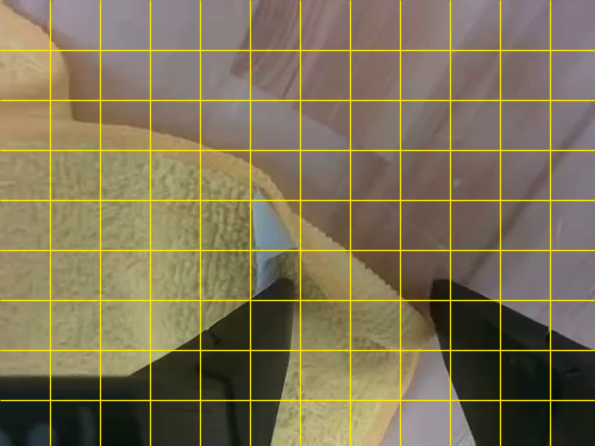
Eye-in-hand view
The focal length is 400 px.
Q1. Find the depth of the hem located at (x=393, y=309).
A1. 99 mm.

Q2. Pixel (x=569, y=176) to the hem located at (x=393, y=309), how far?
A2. 51 mm.

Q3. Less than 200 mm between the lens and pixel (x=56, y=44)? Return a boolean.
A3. True

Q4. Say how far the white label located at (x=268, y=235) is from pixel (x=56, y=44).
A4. 64 mm.

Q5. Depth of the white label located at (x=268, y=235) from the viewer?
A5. 97 mm.

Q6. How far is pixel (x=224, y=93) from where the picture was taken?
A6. 92 mm.

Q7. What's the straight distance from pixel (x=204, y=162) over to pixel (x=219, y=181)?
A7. 5 mm.

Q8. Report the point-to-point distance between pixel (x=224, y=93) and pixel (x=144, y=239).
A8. 41 mm.

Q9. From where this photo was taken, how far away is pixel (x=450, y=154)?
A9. 89 mm.

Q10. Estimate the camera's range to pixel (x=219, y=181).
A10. 95 mm.

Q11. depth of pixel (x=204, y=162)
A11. 94 mm.

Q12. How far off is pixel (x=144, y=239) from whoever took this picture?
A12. 103 mm.

